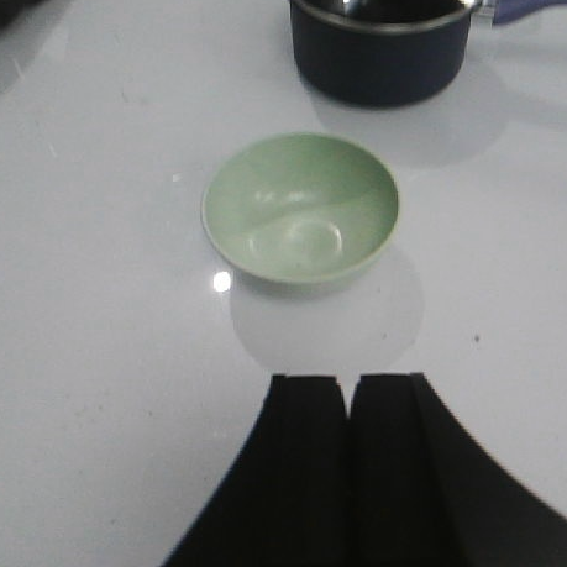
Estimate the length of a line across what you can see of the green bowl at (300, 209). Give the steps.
True size ≈ 13.3 cm
Opposite edges: (203, 209), (398, 209)
Apparent size = 398 − 203 = 195 px
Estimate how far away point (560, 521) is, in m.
0.07
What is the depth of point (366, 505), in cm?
8.3
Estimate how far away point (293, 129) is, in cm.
53.1
